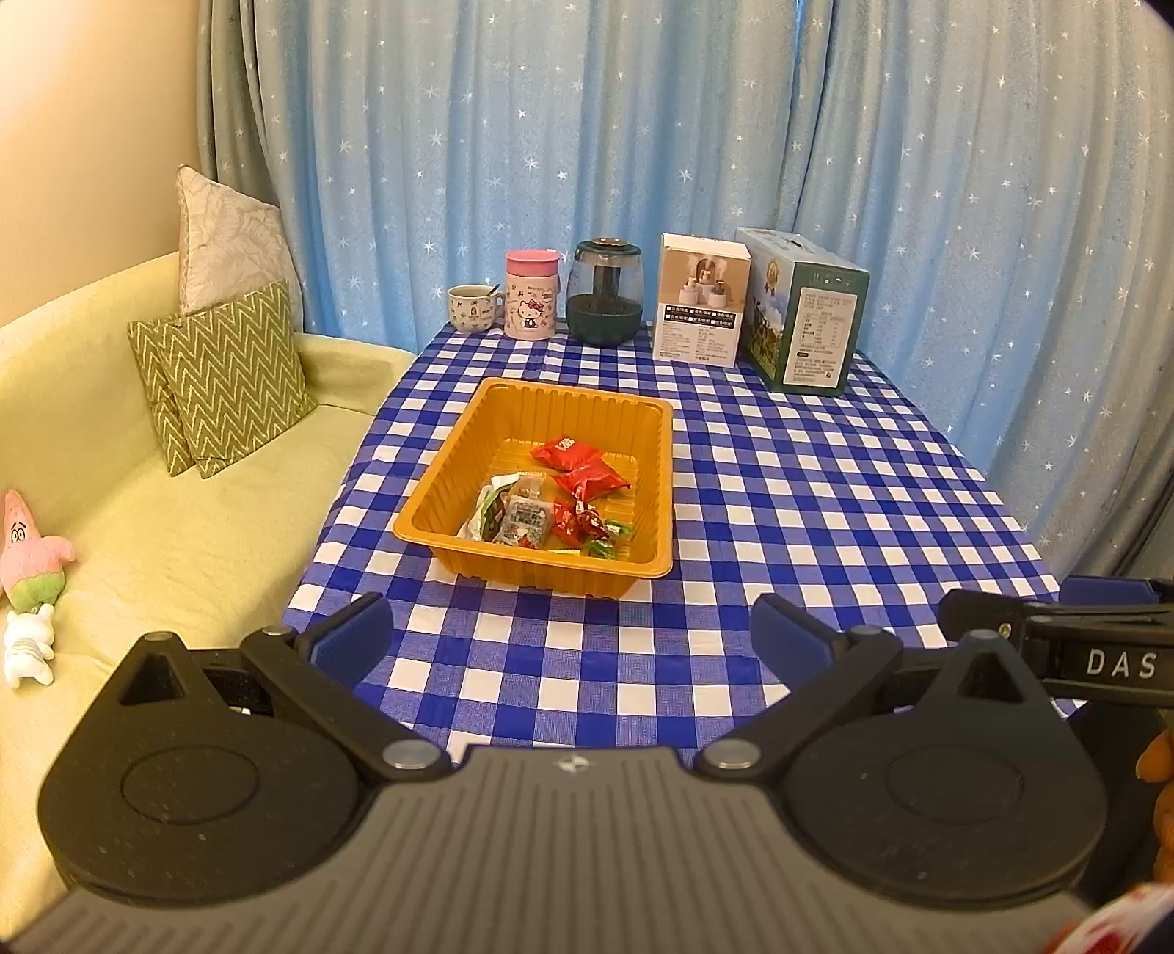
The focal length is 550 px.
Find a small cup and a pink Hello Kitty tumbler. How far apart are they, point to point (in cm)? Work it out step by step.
Small cup: at (475, 310), depth ~ 88.3 cm
Pink Hello Kitty tumbler: at (532, 269), depth ~ 84.3 cm
Gap in the image plane ~ 11.3 cm
Depth gap = 88.3 - 84.3 = 4.0 cm
Distance = sqrt(gap in the image plane**2 + depth gap**2) = sqrt(11.3**2 + 4.0**2) = 12.0 cm
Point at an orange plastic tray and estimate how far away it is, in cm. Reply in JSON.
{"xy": [507, 419], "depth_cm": 63.0}
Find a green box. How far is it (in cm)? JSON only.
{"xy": [805, 299], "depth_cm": 70.0}
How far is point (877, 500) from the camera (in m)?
0.576
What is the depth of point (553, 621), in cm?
43.0
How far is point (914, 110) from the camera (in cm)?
73.2
